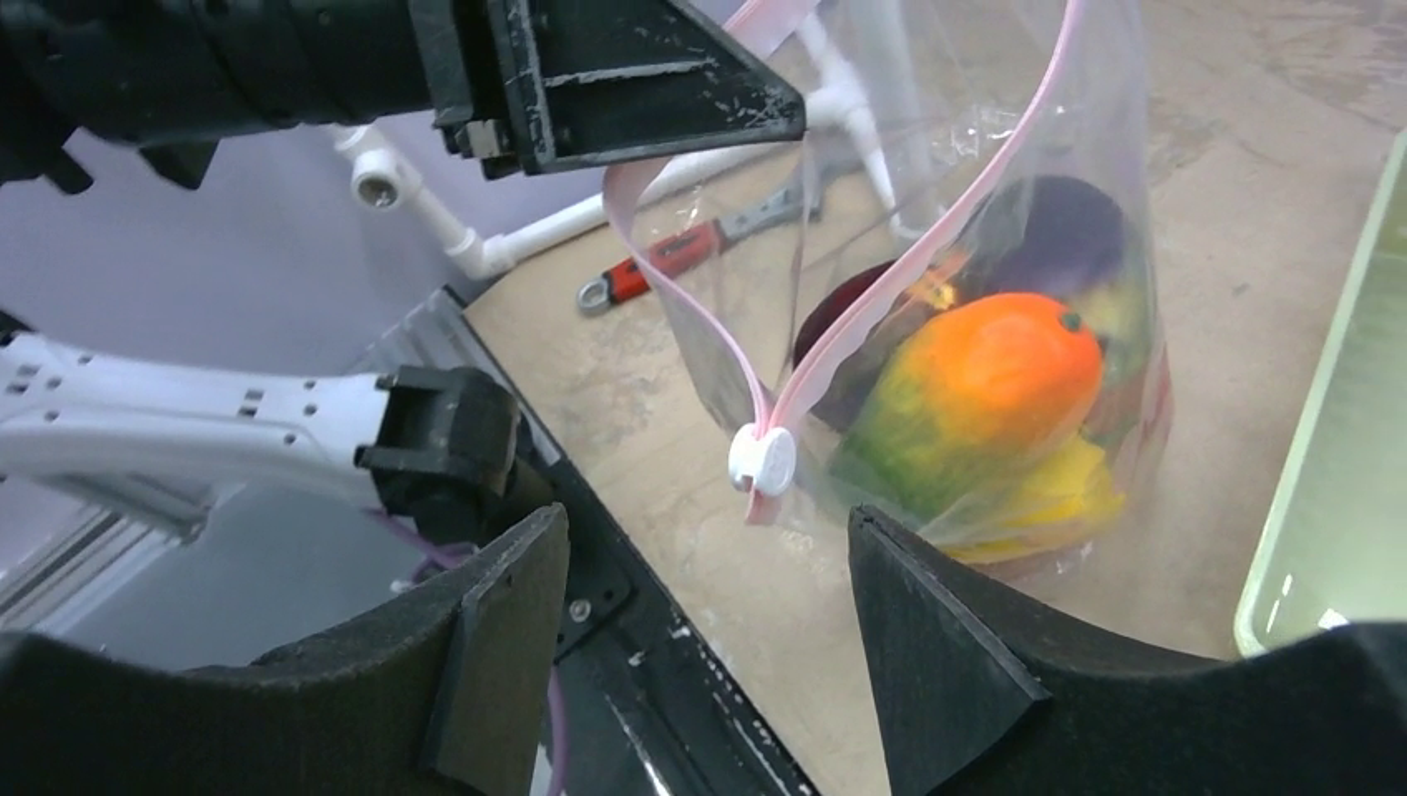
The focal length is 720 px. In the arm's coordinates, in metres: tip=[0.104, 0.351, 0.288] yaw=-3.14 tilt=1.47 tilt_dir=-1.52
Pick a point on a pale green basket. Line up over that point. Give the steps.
Pale green basket: pixel (1326, 581)
Going straight down, the gripper lands at: (911, 772)
Offset right in the image ≈ 0.202 m
Offset up in the image ≈ 0.067 m
Image right, in the arm's axes = (cos(yaw), sin(yaw)) = (cos(-3.14), sin(-3.14)) = (-1.000, -0.002)
Image up, in the arm's axes = (-sin(yaw), cos(yaw)) = (0.002, -1.000)
Move = offset right * image right + offset up * image up = 0.202 * (-1.000, -0.002) + 0.067 * (0.002, -1.000) = (-0.202, -0.067) m
New position = tip + move = (0.104, 0.351) + (-0.202, -0.067) = (-0.098, 0.284) m
Distance to move = sqrt((-0.202)^2 + (-0.067)^2) = 0.213 m
Lined up to begin with (within 0.02 m)? 0.213 >= 0.02, so no
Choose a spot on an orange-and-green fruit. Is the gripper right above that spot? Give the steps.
Orange-and-green fruit: pixel (979, 402)
Going straight down, the gripper lands at: (911, 772)
Offset right in the image ≈ 0.062 m
Offset up in the image ≈ 0.065 m
Image right, in the arm's axes = (cos(yaw), sin(yaw)) = (cos(-3.14), sin(-3.14)) = (-1.000, -0.002)
Image up, in the arm's axes = (-sin(yaw), cos(yaw)) = (0.002, -1.000)
Move = offset right * image right + offset up * image up = 0.062 * (-1.000, -0.002) + 0.065 * (0.002, -1.000) = (-0.062, -0.065) m
New position = tip + move = (0.104, 0.351) + (-0.062, -0.065) = (0.042, 0.286) m
Distance to move = sqrt((-0.062)^2 + (-0.065)^2) = 0.090 m
Lined up (within 0.02 m)? 0.090 >= 0.02, so no
